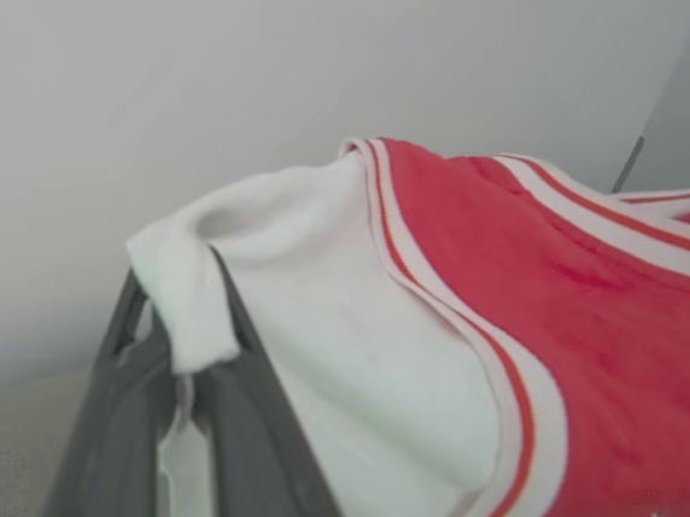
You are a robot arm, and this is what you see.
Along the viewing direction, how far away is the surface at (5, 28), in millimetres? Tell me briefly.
The z-distance from the camera to the surface at (5, 28) is 353 mm.
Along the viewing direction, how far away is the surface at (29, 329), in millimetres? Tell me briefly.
The z-distance from the camera to the surface at (29, 329) is 572 mm.
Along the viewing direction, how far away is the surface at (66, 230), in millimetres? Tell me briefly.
The z-distance from the camera to the surface at (66, 230) is 505 mm.
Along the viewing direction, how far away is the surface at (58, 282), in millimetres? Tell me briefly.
The z-distance from the camera to the surface at (58, 282) is 543 mm.
